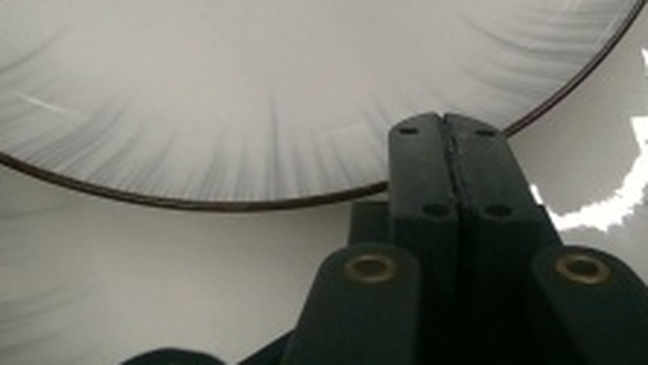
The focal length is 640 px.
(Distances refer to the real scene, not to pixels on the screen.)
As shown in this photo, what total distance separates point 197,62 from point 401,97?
4.4 centimetres

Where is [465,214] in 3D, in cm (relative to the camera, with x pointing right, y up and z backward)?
(1.8, -0.4, -7.7)

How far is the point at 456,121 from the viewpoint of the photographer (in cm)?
10.1

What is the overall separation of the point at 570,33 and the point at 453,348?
0.080 meters

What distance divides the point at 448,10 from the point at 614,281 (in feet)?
0.294

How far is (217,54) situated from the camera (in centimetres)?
13.8

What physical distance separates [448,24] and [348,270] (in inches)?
3.35

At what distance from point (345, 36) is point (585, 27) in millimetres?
51

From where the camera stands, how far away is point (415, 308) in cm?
6.3

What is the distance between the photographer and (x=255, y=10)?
142mm

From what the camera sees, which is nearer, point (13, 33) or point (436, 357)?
point (436, 357)

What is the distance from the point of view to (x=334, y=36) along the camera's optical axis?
0.139 meters

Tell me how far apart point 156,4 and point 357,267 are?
9.5cm

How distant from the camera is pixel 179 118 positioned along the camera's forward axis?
12.8 centimetres

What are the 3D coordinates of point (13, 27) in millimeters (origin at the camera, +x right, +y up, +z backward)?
(-61, 31, -131)

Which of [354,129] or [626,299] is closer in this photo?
[626,299]

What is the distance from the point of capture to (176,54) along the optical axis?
137mm

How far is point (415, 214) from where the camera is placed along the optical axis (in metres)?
0.077

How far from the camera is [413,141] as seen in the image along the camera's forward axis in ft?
0.317

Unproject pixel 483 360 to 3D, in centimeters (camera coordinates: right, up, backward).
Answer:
(2.0, -2.2, -7.8)

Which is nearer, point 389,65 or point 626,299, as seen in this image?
point 626,299
